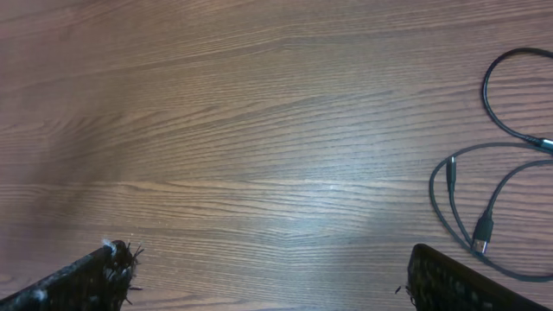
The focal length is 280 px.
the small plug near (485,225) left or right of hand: Right
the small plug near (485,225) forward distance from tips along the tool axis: 0.188 metres
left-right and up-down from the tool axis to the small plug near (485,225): Right: 0.242 metres / down: 0.136 metres
